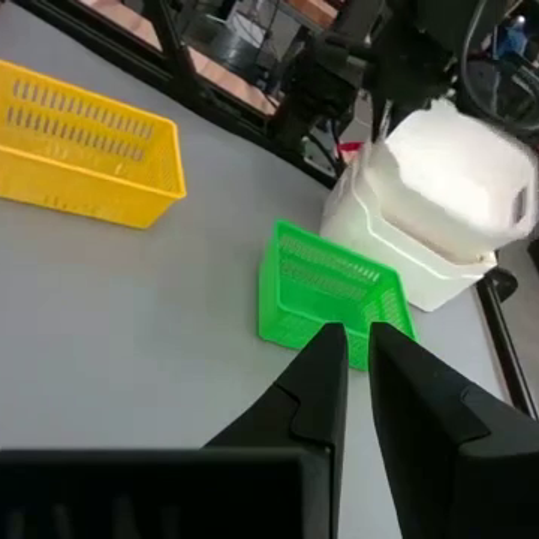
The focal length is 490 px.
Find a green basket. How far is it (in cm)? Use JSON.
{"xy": [322, 285], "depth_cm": 49.9}
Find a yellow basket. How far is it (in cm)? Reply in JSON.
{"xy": [110, 162], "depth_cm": 45.7}
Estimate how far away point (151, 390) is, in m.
0.329
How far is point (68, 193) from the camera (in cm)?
37.0
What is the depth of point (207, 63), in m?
0.728
